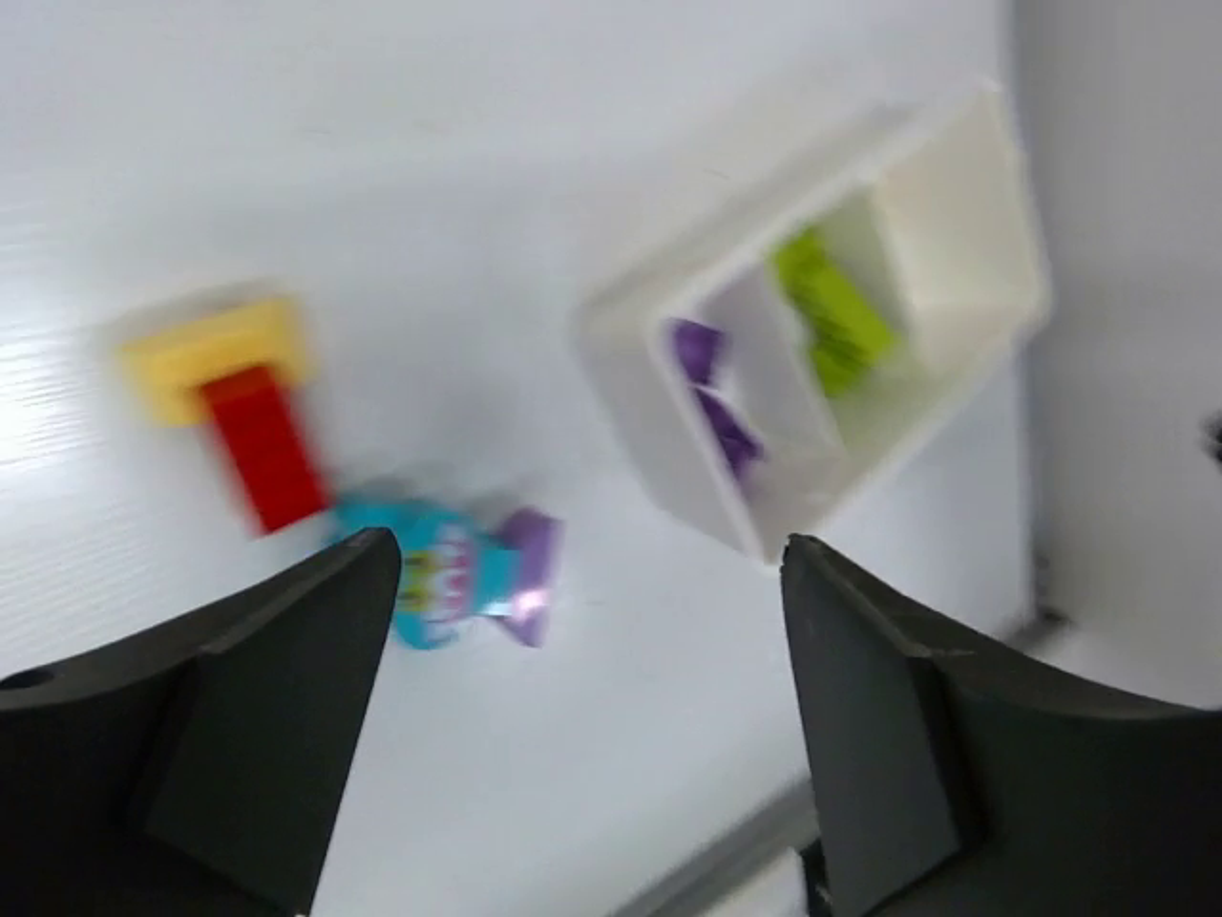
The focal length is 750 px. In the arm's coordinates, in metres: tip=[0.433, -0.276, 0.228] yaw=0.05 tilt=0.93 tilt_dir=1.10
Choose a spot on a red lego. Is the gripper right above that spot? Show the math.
Red lego: pixel (249, 405)
Spot straight below the gripper: (325, 453)
Offset right in the picture: about -0.034 m
Offset up in the picture: about 0.023 m
Picture right, in the arm's axes = (cos(yaw), sin(yaw)) = (cos(0.05), sin(0.05)) = (0.999, 0.050)
Picture up, in the arm's axes = (-sin(yaw), cos(yaw)) = (-0.050, 0.999)
Move = offset right * picture right + offset up * picture up = -0.034 * (0.999, 0.050) + 0.023 * (-0.050, 0.999) = (-0.035, 0.021) m
New position = tip + move = (0.433, -0.276) + (-0.035, 0.021) = (0.398, -0.255) m
Length of the move = sqrt((-0.035)^2 + 0.021^2) = 0.041 m
Lined up (within 0.02 m)? 0.041 >= 0.02, so no
